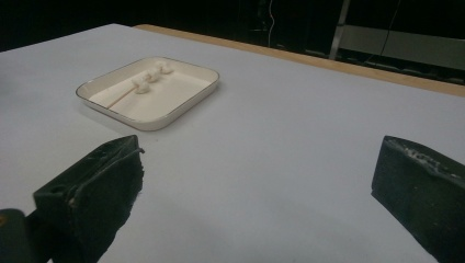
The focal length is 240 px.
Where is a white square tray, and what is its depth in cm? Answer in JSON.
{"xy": [147, 111], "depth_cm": 29.7}
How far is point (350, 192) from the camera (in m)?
0.201
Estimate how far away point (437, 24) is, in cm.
129.5
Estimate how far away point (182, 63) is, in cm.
37.5
